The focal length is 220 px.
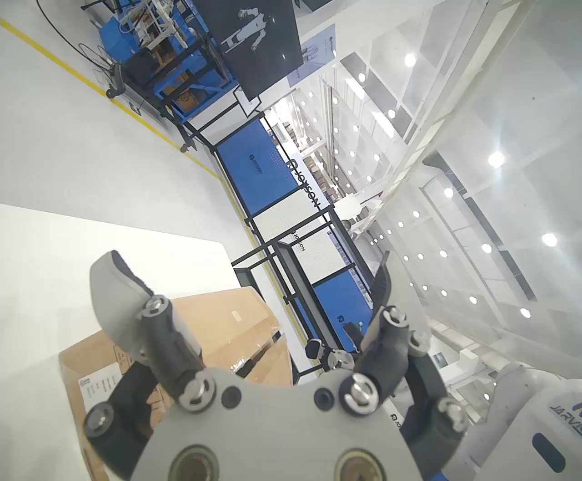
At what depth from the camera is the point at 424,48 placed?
3.744 m

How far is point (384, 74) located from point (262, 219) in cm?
413.3

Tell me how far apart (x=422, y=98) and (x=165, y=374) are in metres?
6.035

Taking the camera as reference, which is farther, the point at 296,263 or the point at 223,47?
the point at 223,47

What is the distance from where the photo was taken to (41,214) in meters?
0.319

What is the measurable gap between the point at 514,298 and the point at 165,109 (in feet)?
24.493

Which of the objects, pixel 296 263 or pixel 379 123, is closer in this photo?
pixel 296 263

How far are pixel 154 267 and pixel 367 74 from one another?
20.002ft

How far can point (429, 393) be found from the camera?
0.225 feet

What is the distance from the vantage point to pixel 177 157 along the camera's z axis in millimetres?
2384

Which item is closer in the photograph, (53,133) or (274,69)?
(53,133)

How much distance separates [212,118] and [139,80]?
1257mm

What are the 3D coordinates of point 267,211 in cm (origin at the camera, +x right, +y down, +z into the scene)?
(-17.6, -51.5, 339.5)

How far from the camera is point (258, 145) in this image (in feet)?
11.367

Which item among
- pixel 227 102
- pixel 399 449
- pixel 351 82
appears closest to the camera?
pixel 399 449

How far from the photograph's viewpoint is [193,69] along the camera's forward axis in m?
2.414

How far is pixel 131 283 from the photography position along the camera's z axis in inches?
3.37

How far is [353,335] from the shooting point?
54.3 centimetres

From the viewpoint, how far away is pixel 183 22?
193.4 centimetres

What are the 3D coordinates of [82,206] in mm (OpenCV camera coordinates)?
(-999, -195, 1062)

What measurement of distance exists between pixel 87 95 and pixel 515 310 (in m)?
7.954

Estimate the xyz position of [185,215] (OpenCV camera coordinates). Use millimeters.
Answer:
(-836, -262, 1955)

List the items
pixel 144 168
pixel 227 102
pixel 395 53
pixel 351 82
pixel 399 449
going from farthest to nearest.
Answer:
pixel 351 82
pixel 395 53
pixel 227 102
pixel 144 168
pixel 399 449
